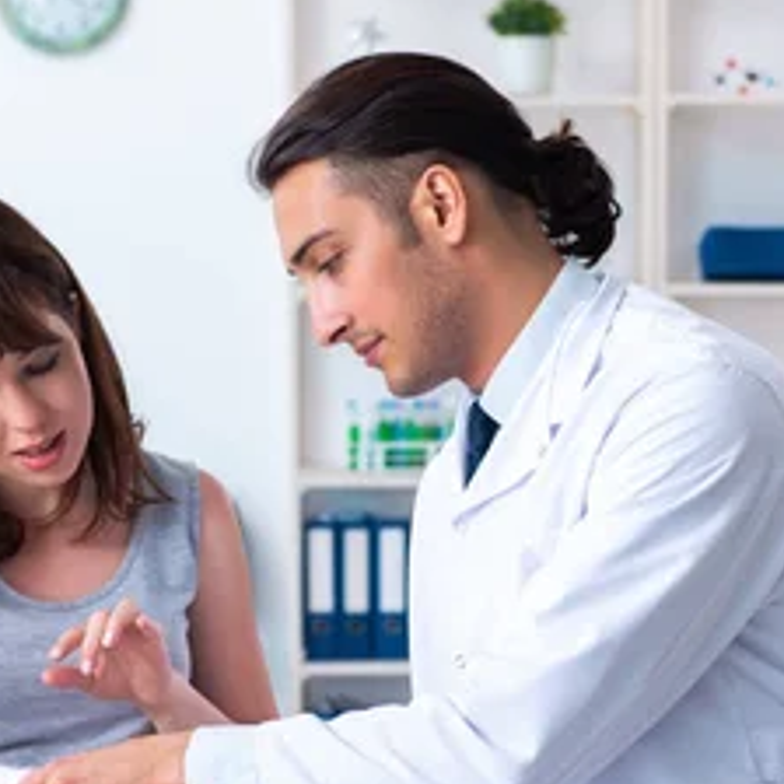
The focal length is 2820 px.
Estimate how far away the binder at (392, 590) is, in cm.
521.5
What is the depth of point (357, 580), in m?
5.21
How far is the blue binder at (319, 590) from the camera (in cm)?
520.7
